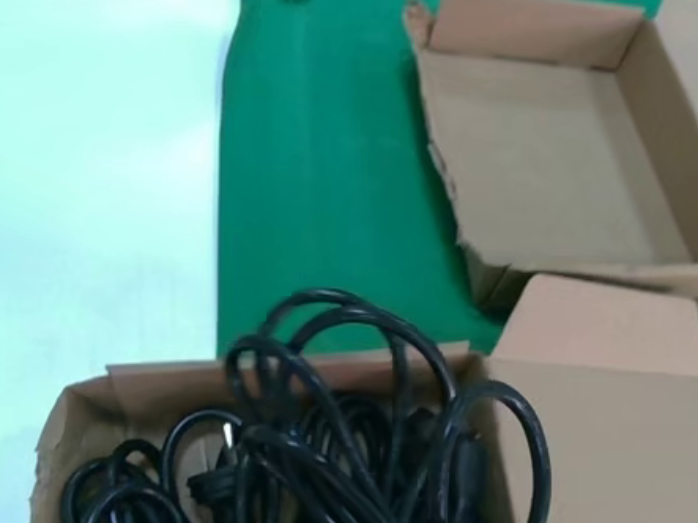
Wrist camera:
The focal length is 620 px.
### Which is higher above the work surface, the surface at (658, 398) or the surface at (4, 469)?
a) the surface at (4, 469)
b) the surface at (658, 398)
b

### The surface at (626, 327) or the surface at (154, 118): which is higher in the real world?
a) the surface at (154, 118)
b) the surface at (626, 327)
b

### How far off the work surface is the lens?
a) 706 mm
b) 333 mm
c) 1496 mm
b

